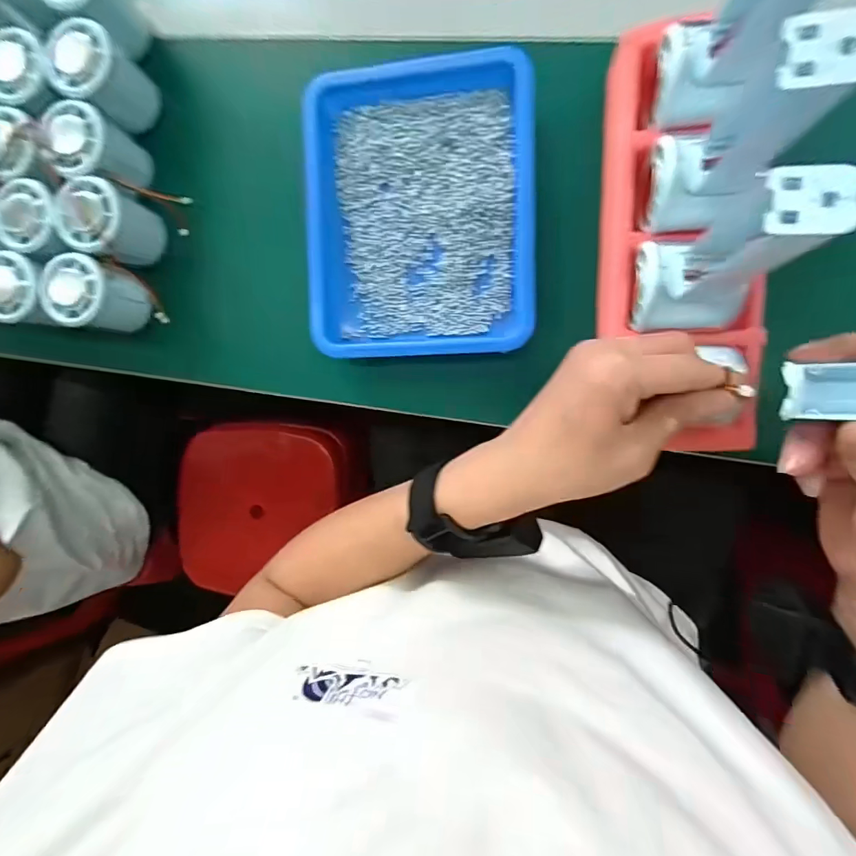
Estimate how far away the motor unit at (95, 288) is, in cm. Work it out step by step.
Endpoints: (37, 289), (152, 300)
Real size ≈ 9.8 cm
Size in the image = sqrt((152 - 37)^2 + (300 - 289)^2) = 116 px
Focal length ≈ 440 px
Depth = focal length * real size / size in the image = 440 * 9.8 / 116 = 37.2 cm
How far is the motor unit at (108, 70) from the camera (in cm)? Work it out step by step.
Endpoints: (52, 29), (146, 131)
Real size ≈ 11.7 cm
Size in the image = sqrt((146 - 52)^2 + (131 - 29)^2) = 139 px
Depth = focal length * real size / size in the image = 440 * 11.7 / 139 = 37.0 cm
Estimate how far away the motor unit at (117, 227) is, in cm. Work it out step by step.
Endpoints: (53, 204), (167, 236)
Real size ≈ 10.0 cm
Size in the image = sqrt((167 - 53)^2 + (236 - 204)^2) = 118 px
Depth = focal length * real size / size in the image = 440 * 10.0 / 118 = 37.3 cm
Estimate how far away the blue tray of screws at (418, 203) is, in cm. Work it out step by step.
Endpoints: (420, 57), (420, 356)
Real size ≈ 23.4 cm
Size in the image = 356 - 57 = 299 px
Depth = focal length * real size / size in the image = 440 * 23.4 / 299 = 34.4 cm
